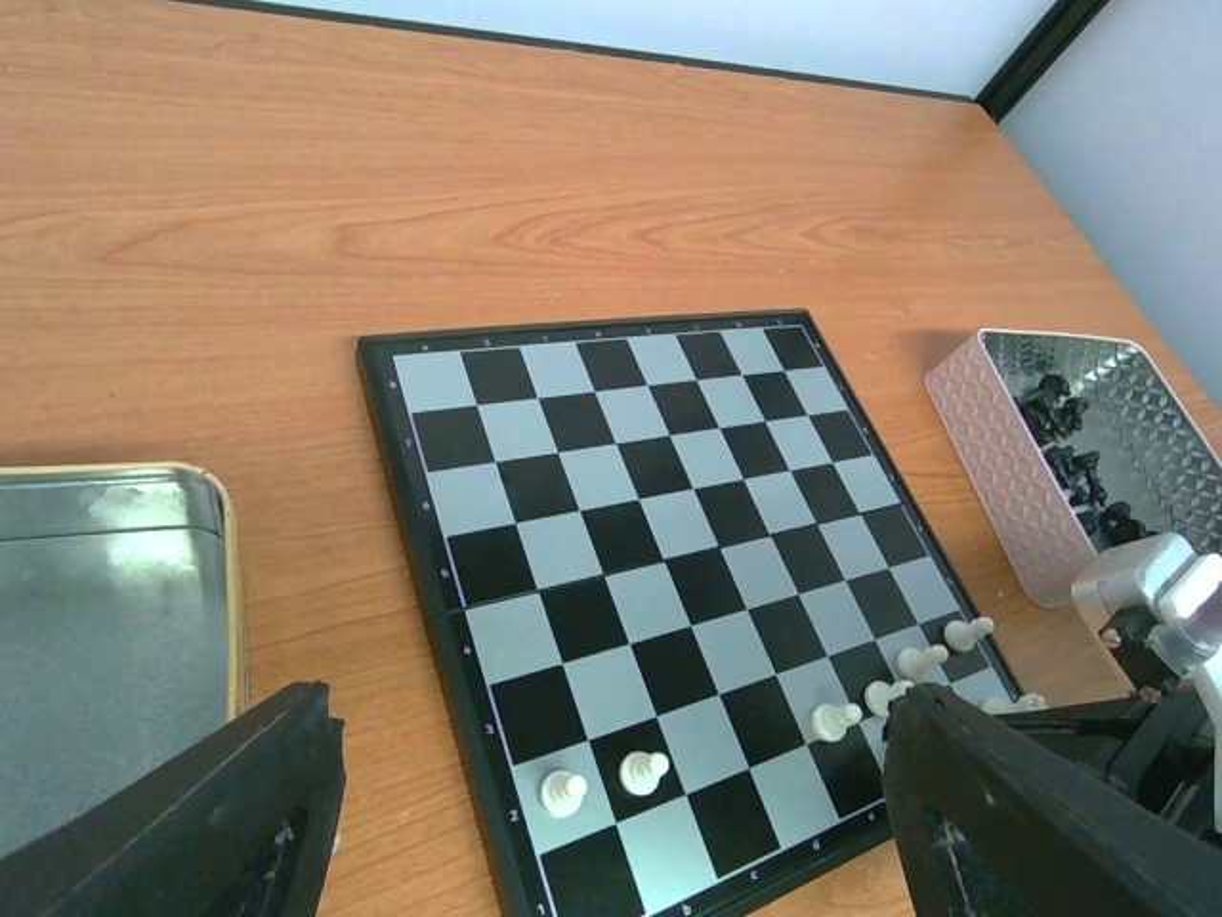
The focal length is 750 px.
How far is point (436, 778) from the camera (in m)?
0.283
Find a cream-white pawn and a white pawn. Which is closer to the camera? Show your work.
Cream-white pawn: pixel (961, 635), depth ≈ 37.7 cm
White pawn: pixel (642, 768), depth ≈ 28.6 cm
Comparison: 28.6 < 37.7
Answer: white pawn
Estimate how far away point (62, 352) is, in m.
0.318
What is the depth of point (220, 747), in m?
0.075
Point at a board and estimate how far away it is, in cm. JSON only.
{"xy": [673, 549], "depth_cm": 35.3}
